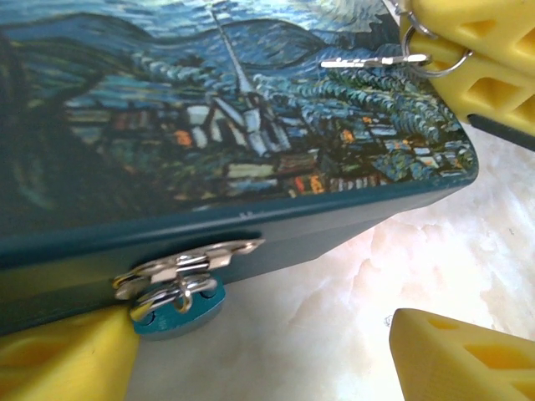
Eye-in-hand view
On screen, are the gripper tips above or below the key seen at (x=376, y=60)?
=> below
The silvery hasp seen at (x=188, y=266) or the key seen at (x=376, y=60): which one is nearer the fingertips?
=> the silvery hasp
